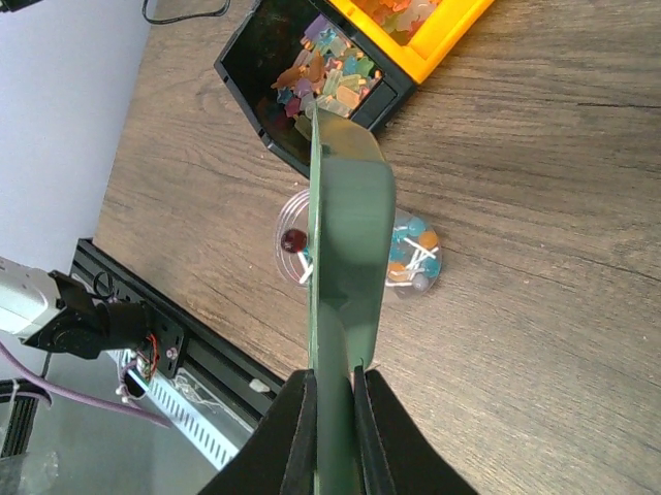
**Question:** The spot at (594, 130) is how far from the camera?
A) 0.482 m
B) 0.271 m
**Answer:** B

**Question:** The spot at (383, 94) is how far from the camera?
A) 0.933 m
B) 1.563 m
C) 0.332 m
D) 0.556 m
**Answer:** C

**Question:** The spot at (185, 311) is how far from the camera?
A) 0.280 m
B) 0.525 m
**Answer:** B

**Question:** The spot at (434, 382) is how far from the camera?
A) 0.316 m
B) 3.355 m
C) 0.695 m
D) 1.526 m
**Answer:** A

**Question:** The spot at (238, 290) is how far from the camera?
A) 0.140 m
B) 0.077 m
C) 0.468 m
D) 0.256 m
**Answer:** C

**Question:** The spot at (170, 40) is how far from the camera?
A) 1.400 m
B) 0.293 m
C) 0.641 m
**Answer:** C

